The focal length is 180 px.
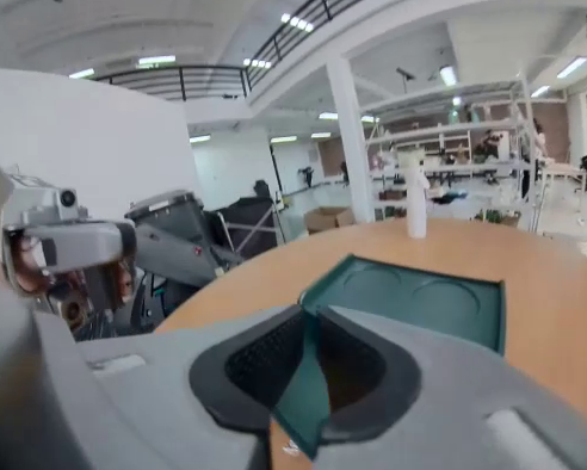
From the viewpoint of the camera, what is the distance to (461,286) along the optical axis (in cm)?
17.1

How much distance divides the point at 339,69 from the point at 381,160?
1.300 m

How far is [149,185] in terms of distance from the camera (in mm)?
1401

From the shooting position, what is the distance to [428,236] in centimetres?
43.7

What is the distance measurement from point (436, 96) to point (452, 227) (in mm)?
2158

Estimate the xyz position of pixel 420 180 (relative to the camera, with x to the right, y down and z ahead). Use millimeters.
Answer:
(318, -131, 374)

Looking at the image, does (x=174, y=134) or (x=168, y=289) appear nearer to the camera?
(x=168, y=289)

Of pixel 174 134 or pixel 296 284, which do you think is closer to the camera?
pixel 296 284

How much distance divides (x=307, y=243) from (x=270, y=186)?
15.768ft

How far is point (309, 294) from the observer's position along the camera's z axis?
254 millimetres

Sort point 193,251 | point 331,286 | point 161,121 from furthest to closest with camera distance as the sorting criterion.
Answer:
point 161,121 → point 193,251 → point 331,286

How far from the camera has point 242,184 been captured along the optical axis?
4.638 meters

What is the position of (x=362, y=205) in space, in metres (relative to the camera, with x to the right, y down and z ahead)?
(0.959, -0.400, 2.381)

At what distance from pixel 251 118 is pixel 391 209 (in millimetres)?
3332

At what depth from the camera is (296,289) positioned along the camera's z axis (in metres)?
0.406

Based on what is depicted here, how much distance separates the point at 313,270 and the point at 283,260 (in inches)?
4.74

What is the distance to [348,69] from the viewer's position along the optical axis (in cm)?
168.1

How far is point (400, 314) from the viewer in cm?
18.2

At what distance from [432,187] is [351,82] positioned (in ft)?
5.646

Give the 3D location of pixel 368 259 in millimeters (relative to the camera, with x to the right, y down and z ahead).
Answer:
(128, 44, 296)

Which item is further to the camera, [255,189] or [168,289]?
[255,189]

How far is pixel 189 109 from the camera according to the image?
2.627m

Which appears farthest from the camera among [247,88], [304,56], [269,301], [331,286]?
[247,88]
